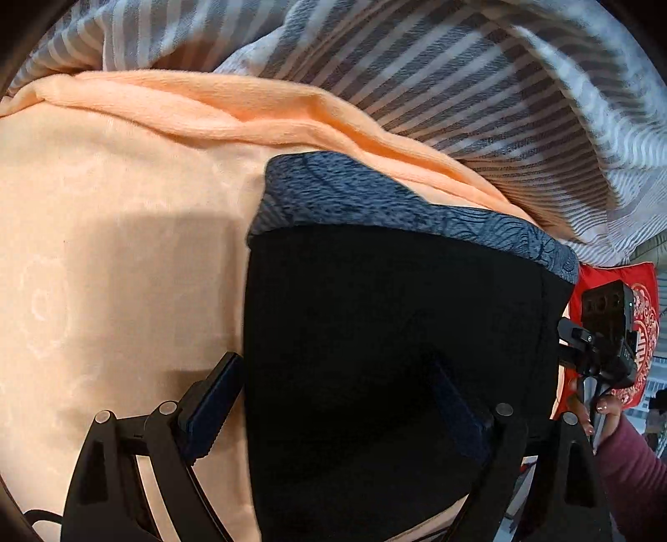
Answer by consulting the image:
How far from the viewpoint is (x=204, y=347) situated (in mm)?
128

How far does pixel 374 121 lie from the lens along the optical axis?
17.0cm

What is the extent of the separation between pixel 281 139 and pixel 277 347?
0.432 feet

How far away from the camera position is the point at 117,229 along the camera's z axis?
0.10 m

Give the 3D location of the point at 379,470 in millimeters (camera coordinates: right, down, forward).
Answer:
(24, 97, 106)

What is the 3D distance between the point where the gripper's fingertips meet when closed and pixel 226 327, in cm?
6.1

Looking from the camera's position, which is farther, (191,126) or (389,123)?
(389,123)

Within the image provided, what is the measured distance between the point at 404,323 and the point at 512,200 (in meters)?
0.25

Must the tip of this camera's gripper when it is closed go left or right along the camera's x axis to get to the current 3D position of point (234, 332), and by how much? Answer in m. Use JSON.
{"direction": "left", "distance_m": 0.056}

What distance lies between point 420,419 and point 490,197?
0.24 meters

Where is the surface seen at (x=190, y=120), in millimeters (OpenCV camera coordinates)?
(-94, -106, 124)

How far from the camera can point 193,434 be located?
6.6cm

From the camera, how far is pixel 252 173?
0.486 feet

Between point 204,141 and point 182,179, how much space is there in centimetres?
3.0

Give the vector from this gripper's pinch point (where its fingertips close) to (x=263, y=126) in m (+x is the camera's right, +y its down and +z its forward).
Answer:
(-0.046, -0.138, 0.013)

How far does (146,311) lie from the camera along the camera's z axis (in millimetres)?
113

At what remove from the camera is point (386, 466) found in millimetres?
106

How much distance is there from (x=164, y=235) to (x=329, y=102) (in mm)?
136

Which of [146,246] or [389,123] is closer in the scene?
[146,246]

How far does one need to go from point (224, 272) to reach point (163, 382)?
74 mm

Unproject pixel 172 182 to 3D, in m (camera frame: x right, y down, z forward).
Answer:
(-0.097, -0.060, 0.124)

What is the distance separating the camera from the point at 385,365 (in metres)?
0.12

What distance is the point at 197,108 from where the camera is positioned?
12.3 cm

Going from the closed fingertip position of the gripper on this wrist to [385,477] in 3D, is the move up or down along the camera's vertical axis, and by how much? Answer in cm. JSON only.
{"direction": "down", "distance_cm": 6.8}
